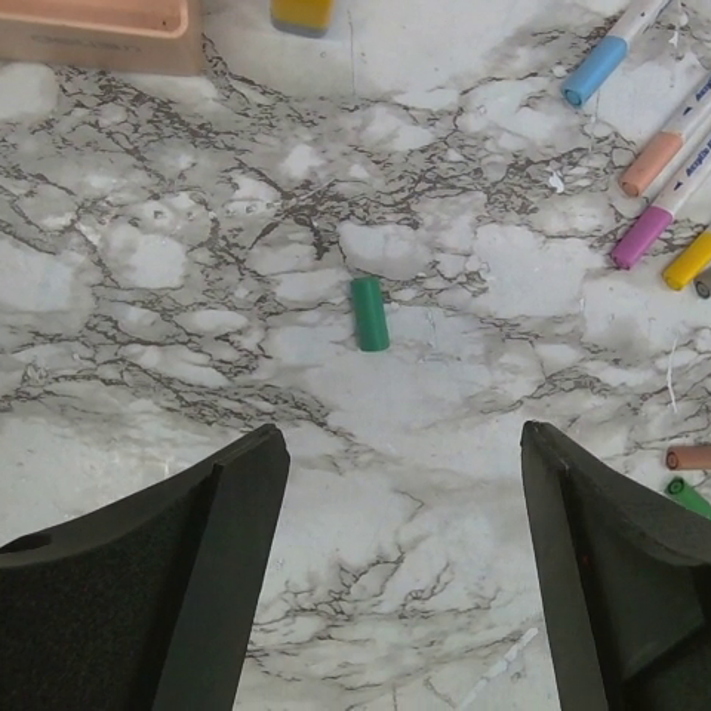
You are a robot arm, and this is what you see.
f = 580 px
> Q: lateral offset of the loose green pen cap at (371, 314) from the end effector's fingertips. Answer in centimetres. Answer in a sentence.
That's 1.7 cm to the left.
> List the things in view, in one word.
Markers
> What forward distance along the approach axis separates the fingertips from the loose green pen cap at (371, 314)? Answer in centimetres. Tell me briefly.
8.8 cm from the fingertips.
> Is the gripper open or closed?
Open, with nothing between the jaws
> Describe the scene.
A gripper with two dark jaws is over a white and grey marble-patterned surface, with a small green cylinder lying near the middle. Several coloured markers lie along the right side. Part of a peach-coloured container and a yellow and grey object show at the top edge.
